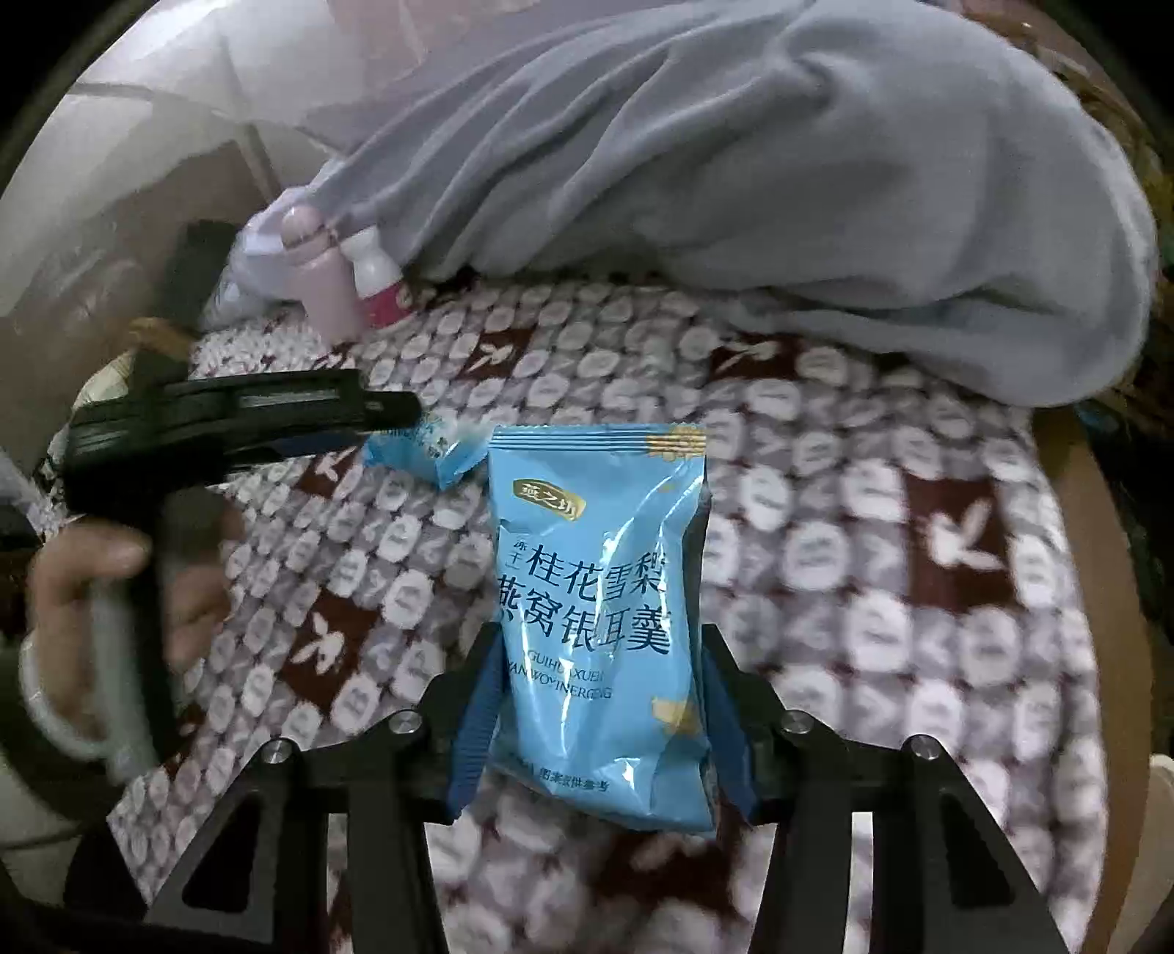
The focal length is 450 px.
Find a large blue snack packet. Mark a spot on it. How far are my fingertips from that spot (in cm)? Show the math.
Where the fingertips would meet: at (595, 644), depth ≈ 12.9 cm
Large blue snack packet: at (601, 511), depth ≈ 12.8 cm
Forward = object depth - fingertip depth = 12.8 - 12.9 = -0.1 cm
Right of the fingertips ≈ 0.2 cm
Down from the fingertips ≈ -3.9 cm
Total distance = √(forward² + right² + down²) = √((-0.1)² + 0.2² + (-3.9)²) = 3.9 cm
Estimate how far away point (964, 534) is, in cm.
12.9
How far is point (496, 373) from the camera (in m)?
0.288
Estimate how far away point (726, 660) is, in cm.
9.7
